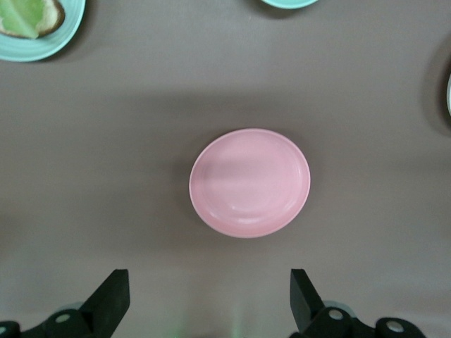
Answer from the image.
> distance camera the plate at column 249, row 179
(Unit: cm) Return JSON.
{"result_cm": 46.5}
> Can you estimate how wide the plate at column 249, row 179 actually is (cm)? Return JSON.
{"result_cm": 19.7}
